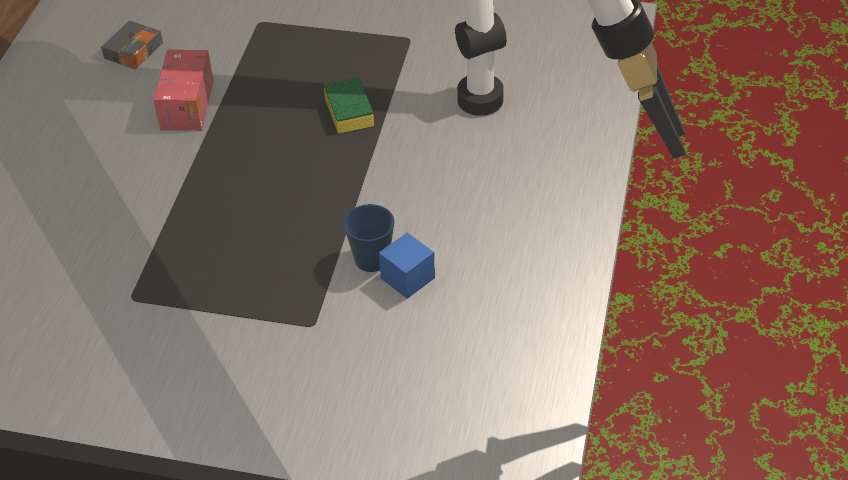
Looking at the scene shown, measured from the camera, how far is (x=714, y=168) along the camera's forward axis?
304.6 cm

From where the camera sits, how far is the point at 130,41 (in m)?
2.355

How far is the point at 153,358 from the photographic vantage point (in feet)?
6.256

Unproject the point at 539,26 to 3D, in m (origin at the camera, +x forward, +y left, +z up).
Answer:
(2.400, -0.208, 0.384)

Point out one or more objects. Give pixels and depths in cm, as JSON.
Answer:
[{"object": "sponge", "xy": [348, 105], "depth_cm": 221.5}, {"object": "block", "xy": [407, 265], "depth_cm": 193.8}]

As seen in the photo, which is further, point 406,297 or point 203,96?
point 203,96

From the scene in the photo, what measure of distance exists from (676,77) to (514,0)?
929mm

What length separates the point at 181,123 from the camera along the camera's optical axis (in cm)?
222.2

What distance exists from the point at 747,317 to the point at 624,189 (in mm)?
760

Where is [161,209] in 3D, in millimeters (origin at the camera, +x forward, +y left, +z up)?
(2110, 415, 48)

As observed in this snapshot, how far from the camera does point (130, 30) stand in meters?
2.376

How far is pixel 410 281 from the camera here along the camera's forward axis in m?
1.950

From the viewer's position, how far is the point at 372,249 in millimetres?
1960

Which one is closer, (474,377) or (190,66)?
(474,377)

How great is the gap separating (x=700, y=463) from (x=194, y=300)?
106.4 cm

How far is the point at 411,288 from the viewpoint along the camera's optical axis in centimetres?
196.3

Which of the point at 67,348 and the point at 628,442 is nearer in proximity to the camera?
the point at 67,348

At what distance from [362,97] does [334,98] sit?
4.7 cm
